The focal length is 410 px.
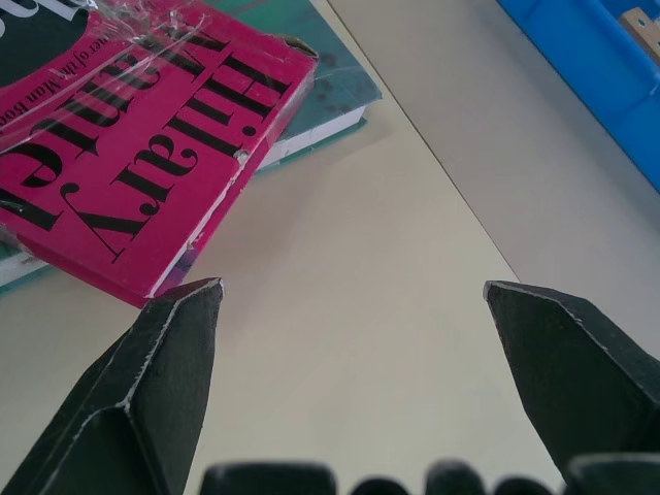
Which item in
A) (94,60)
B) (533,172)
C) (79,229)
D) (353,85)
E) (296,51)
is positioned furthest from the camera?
(533,172)

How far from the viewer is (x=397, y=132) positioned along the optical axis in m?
0.30

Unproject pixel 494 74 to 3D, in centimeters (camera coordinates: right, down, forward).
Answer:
(14.6, -14.9, 34.9)

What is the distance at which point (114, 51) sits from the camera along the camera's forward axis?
183mm

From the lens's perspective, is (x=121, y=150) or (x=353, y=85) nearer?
(x=121, y=150)

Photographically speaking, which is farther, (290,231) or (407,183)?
(407,183)

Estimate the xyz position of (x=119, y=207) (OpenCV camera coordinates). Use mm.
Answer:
(-80, -15, 157)

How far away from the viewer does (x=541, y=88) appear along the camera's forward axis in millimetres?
360

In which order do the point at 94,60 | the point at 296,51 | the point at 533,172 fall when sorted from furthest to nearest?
the point at 533,172
the point at 296,51
the point at 94,60

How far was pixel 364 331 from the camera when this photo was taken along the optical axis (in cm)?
23.1

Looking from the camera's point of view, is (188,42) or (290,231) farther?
(290,231)

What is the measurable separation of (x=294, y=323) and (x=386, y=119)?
0.17 m

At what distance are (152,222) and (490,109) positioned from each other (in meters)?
0.29

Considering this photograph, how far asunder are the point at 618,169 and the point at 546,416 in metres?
0.36

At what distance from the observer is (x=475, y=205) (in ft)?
0.97

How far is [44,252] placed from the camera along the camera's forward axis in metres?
0.15

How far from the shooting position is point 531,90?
0.35 m

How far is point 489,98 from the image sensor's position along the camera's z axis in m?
0.34

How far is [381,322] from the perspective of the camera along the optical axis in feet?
0.77

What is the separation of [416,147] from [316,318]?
0.492 ft

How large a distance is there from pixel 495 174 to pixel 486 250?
6.6 cm

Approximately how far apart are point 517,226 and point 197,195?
9.30 inches

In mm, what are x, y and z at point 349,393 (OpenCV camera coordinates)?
(13, 78, 216)
